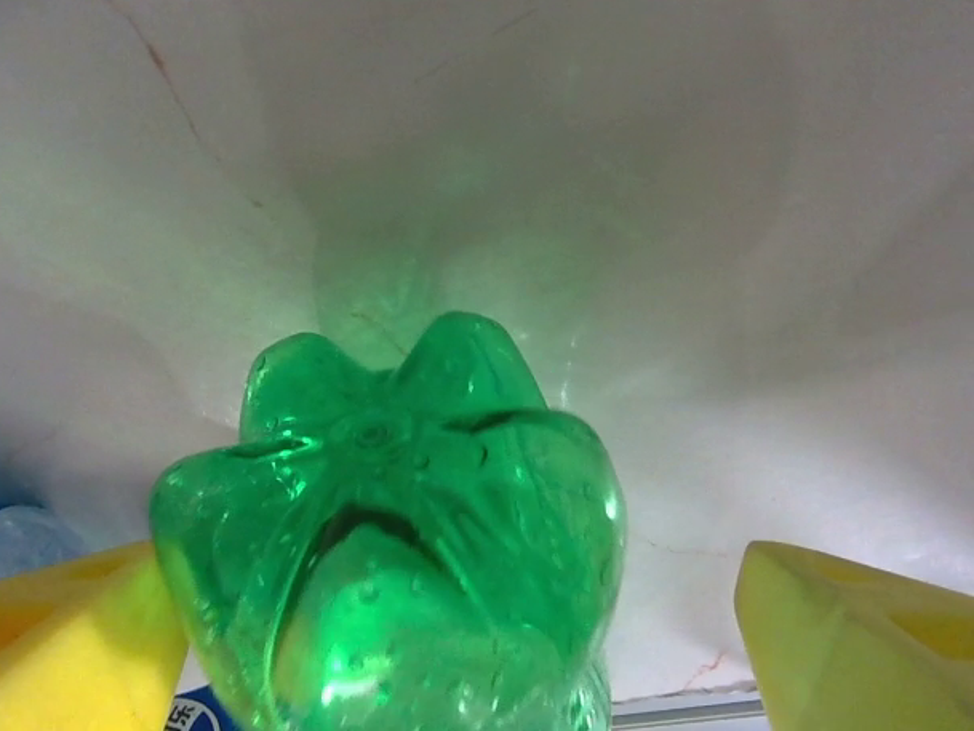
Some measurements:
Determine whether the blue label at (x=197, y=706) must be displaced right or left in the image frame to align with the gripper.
right

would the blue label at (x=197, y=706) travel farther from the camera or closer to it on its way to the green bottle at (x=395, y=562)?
closer

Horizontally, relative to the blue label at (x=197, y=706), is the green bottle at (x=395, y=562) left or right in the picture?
right

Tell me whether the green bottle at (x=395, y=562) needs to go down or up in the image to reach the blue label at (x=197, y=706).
down

